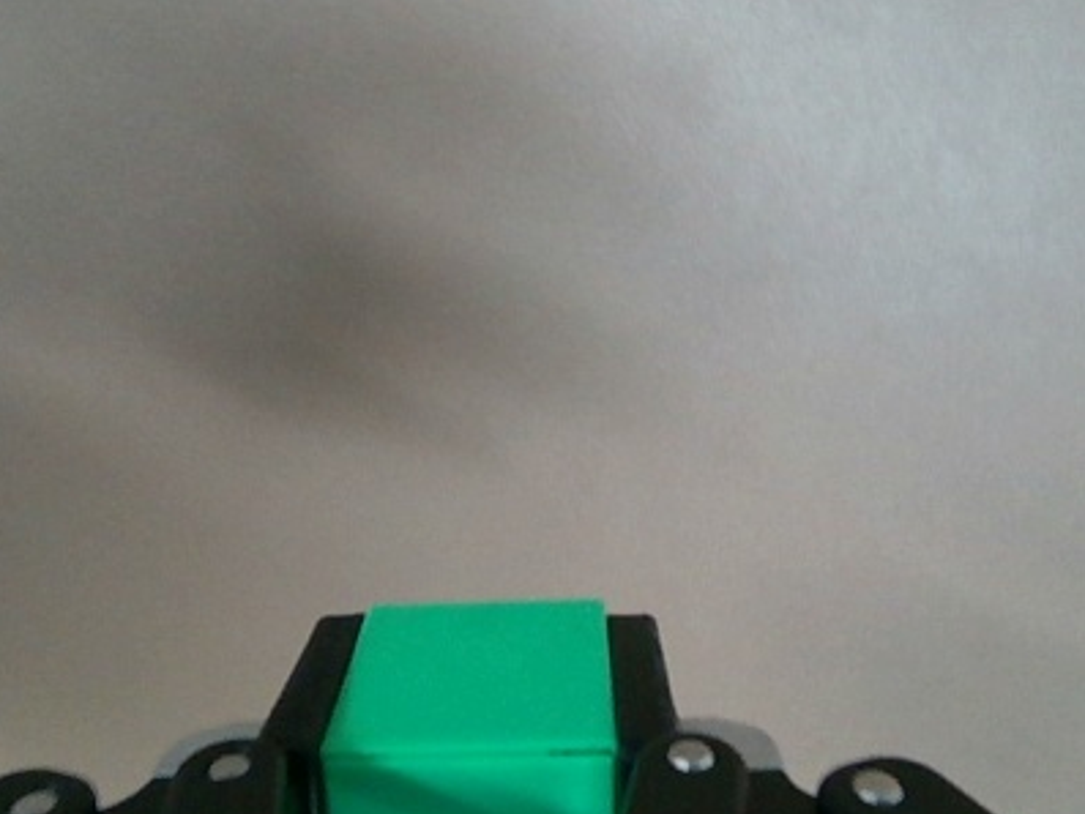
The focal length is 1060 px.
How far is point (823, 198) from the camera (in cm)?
28.9
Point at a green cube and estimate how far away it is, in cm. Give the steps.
Location: (474, 730)
Edge pixels: (326, 768), (616, 768)
Apparent size = 616 - 326 = 290 px
True size: about 3.3 cm
Distance = focal length * true size / apparent size = 1060 * 3.3 / 290 = 12.1 cm
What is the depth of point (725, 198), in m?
0.29
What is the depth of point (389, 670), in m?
0.14
